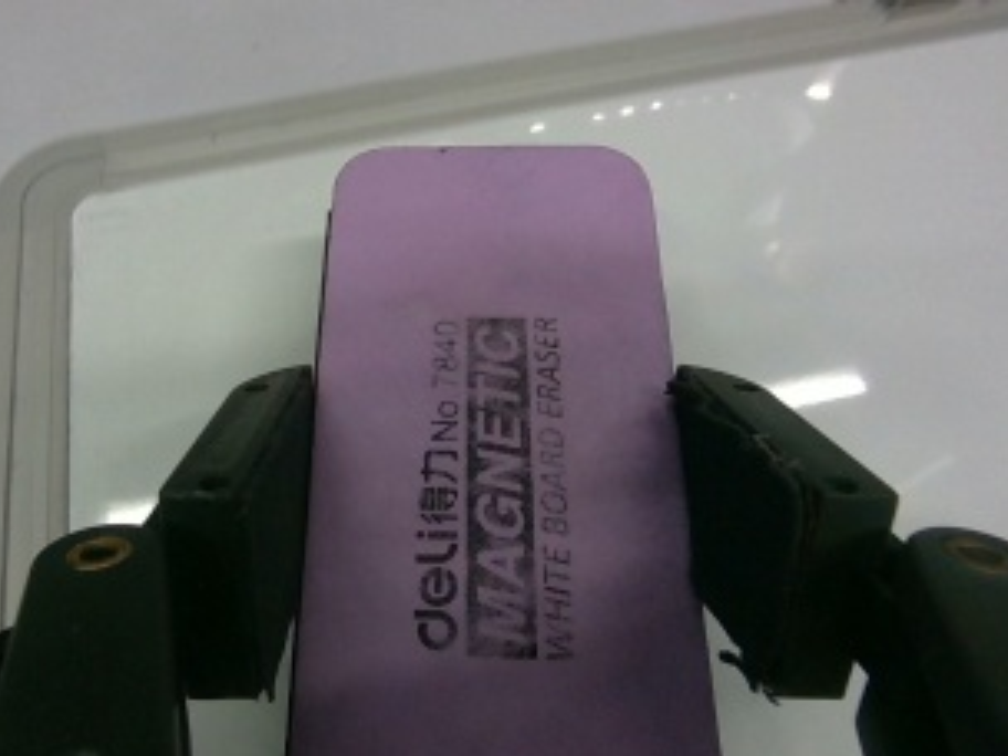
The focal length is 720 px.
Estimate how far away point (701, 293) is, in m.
0.143
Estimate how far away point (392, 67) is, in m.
0.188
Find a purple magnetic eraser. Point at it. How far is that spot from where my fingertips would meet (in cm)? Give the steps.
Where the fingertips would meet: pixel (489, 439), depth ≈ 11.2 cm
Purple magnetic eraser: pixel (499, 671), depth ≈ 7.6 cm
Forward = object depth - fingertip depth = 7.6 - 11.2 = -3.6 cm
Right of the fingertips ≈ -0.2 cm
Down from the fingertips ≈ 2.2 cm
Straight-line distance = √(forward² + right² + down²) = √((-3.6)² + (-0.2)² + 2.2²) = 4.2 cm
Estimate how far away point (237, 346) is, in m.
0.142
